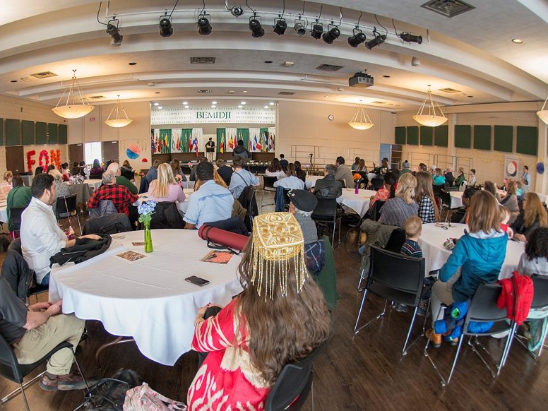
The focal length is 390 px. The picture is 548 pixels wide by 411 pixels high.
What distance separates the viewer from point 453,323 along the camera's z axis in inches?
129

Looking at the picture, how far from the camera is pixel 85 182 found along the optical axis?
32.8ft

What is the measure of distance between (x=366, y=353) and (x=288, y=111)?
15.1 m

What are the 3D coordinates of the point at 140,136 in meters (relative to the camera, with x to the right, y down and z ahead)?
(-6.04, -3.12, 16.98)

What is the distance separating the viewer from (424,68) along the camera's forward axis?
906 cm

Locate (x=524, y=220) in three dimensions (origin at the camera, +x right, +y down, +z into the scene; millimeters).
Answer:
(3283, 200, 5414)

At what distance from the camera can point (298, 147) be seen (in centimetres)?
1816

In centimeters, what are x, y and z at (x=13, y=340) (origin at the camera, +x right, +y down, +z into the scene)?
(-167, 87, 233)

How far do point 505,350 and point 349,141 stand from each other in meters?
16.3

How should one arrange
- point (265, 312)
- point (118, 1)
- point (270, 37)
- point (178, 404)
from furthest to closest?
point (270, 37) > point (118, 1) > point (178, 404) > point (265, 312)

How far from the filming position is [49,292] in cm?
299

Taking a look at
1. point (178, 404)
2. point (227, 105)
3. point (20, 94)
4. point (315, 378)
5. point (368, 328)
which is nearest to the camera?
point (178, 404)

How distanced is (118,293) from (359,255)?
4.70 metres

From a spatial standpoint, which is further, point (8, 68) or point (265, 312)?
point (8, 68)

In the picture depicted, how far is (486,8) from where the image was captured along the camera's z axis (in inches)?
187

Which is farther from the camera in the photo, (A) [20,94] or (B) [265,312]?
(A) [20,94]

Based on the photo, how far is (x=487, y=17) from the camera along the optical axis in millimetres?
5008

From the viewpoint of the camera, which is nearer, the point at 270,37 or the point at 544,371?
the point at 544,371

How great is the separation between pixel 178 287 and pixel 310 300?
1.26m

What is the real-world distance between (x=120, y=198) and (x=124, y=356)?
2728 millimetres

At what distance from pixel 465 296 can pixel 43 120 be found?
16257mm

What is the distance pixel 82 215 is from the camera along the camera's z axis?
947 centimetres

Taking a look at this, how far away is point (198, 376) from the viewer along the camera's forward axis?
1974mm
